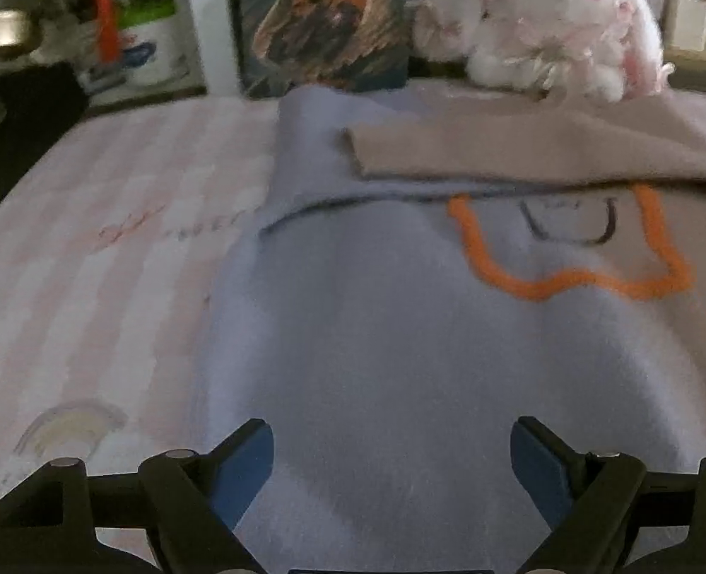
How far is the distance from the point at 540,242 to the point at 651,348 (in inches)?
3.59

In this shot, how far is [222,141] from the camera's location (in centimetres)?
43.5

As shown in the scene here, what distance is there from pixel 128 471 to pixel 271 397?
0.072m

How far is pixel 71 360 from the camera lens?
25.4cm

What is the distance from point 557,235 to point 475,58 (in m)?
0.264

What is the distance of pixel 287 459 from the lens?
0.651 ft

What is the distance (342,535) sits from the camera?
0.169 meters

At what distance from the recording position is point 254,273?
0.288 metres

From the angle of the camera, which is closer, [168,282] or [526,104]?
[168,282]

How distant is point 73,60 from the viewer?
58.4 centimetres

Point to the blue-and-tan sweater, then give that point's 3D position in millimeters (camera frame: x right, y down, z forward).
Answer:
(391, 365), at (16, 33, 225)

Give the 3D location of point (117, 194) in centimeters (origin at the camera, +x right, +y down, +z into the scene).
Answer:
(-18.8, -7.4, 38.7)

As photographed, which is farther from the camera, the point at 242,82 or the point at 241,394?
the point at 242,82

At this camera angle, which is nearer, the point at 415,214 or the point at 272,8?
the point at 415,214

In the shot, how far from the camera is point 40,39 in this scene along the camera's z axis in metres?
0.549

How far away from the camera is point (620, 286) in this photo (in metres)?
0.248

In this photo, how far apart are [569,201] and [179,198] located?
26.8 centimetres

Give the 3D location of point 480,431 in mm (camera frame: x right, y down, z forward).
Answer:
(49, 56, 194)

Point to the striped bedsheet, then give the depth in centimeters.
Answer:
(73, 237), 34.6 centimeters
